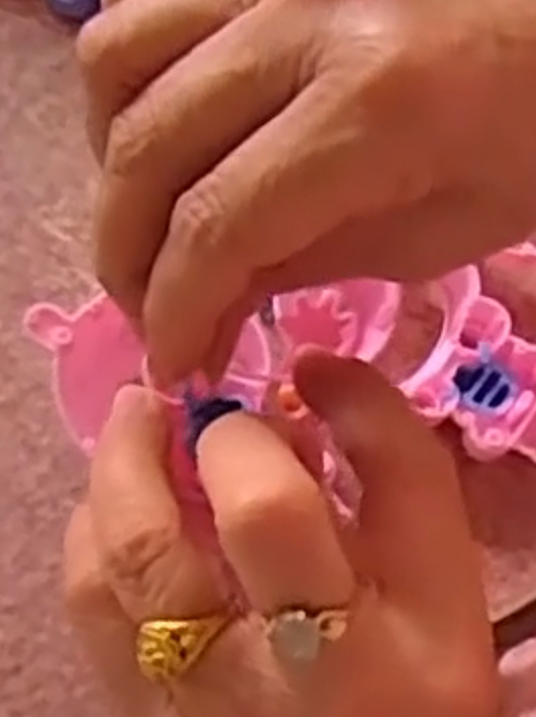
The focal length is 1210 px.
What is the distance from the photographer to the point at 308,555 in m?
0.21

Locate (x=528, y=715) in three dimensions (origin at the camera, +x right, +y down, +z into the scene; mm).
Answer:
(72, 99, 333)

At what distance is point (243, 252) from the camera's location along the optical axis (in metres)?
0.22

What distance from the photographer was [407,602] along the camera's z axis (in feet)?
0.75

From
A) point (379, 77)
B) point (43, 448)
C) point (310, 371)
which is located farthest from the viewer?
point (43, 448)

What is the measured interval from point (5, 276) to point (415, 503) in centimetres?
19.0

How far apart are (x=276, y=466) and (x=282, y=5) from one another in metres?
0.08

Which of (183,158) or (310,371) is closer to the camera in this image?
(183,158)

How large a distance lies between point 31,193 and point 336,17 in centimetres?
20.1

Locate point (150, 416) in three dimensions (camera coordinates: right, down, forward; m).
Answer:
(-0.025, 0.012, 0.258)

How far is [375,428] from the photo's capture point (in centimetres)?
24.5

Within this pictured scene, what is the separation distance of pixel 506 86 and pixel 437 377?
146 millimetres

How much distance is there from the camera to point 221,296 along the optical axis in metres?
0.23

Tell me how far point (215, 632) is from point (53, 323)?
0.481 ft

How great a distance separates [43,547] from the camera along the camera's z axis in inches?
13.52

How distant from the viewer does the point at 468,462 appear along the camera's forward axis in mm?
355

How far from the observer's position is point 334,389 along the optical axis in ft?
0.85

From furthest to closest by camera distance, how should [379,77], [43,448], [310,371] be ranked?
[43,448], [310,371], [379,77]

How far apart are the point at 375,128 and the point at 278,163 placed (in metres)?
0.02

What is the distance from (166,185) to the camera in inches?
8.98

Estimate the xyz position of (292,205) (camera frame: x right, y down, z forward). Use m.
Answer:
(0.004, -0.027, 0.216)

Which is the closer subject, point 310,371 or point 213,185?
point 213,185
